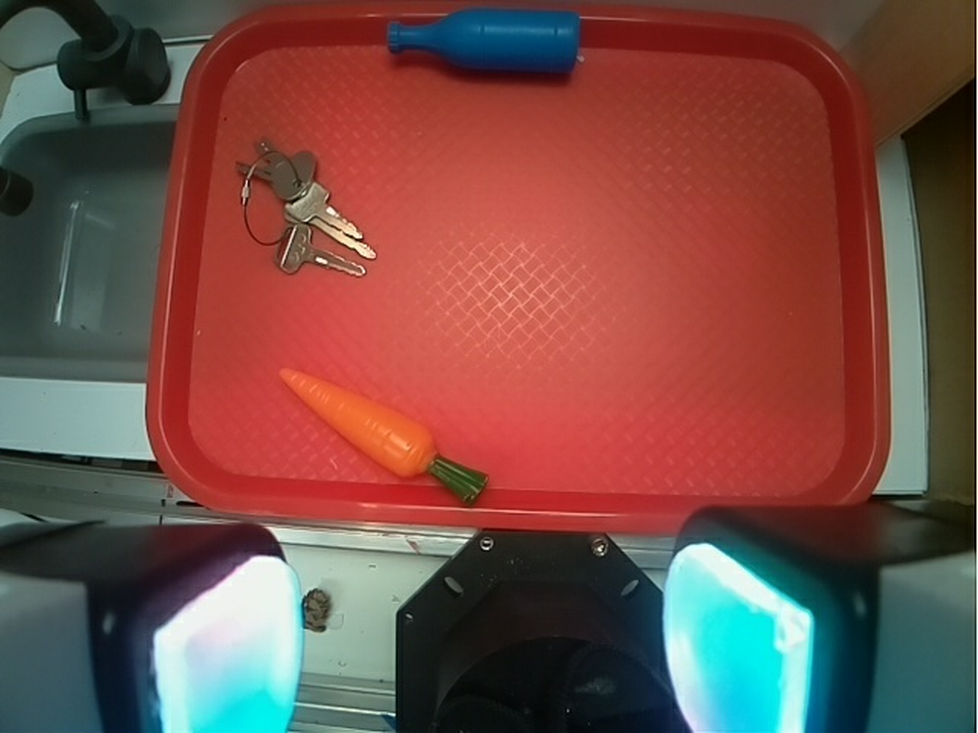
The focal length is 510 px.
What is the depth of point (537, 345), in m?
0.287
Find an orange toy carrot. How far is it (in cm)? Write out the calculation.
Pixel: (367, 428)
Edges: (286, 368), (477, 495)
Apparent size = sqrt((477 - 286)^2 + (495 - 368)^2) = 229 px
Real size ≈ 12.9 cm
Depth = focal length * real size / apparent size = 510 * 12.9 / 229 = 28.7 cm
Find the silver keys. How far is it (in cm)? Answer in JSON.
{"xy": [300, 214], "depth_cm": 29.8}
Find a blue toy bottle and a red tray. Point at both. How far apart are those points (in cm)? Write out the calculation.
Blue toy bottle: pixel (486, 40), depth ≈ 28.5 cm
Red tray: pixel (642, 275), depth ≈ 28.8 cm
Offset across the image ≈ 16.5 cm
Depth offset = 28.8 - 28.5 = 0.3 cm
Total distance = sqrt(offset across the image^2 + depth offset^2) = sqrt(16.5^2 + 0.3^2) = 16.5 cm
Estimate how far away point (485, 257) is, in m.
0.293
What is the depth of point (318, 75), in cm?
31.0
